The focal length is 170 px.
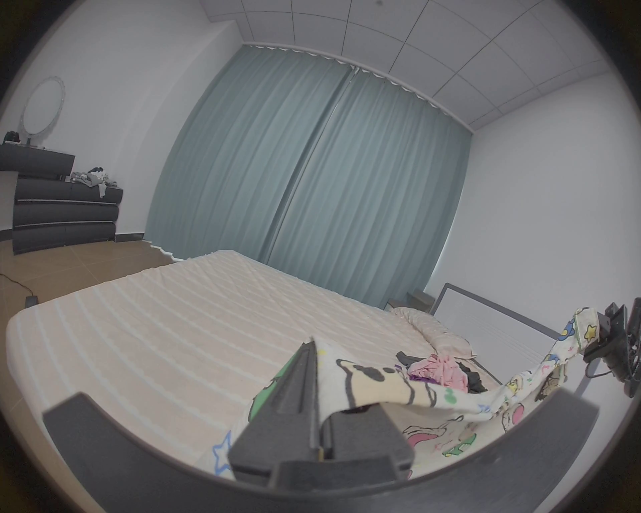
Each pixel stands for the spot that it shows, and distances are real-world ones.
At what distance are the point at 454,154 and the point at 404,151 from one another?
0.746m

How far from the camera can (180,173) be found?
145.6 cm

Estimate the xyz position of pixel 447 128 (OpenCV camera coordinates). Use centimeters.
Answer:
(158.4, -158.5, 153.2)

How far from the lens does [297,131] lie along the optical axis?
1477 mm

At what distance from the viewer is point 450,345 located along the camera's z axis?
2.911 ft

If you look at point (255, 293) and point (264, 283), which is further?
point (264, 283)

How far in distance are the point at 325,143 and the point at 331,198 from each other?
0.557 metres

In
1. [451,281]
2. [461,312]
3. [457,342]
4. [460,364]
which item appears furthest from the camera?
[451,281]

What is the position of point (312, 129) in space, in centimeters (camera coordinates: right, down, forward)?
(-7.2, -124.8, 148.2)

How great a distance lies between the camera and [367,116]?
58.57 inches

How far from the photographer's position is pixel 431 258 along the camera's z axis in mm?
1766

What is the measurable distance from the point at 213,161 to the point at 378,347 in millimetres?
2098

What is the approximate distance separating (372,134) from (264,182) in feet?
3.928

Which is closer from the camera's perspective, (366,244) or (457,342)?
(457,342)

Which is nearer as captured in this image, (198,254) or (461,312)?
(461,312)

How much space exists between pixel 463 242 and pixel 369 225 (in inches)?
39.80

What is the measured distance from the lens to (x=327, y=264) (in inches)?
64.94

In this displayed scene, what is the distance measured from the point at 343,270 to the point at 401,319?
0.693 meters

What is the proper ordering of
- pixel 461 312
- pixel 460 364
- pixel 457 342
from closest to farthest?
pixel 460 364 < pixel 457 342 < pixel 461 312

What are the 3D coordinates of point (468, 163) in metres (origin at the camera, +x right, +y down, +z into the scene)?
(1.881, -1.173, 1.595)

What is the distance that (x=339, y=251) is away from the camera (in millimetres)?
1642

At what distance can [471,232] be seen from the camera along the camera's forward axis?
4.527ft

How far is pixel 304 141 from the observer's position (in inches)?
58.83
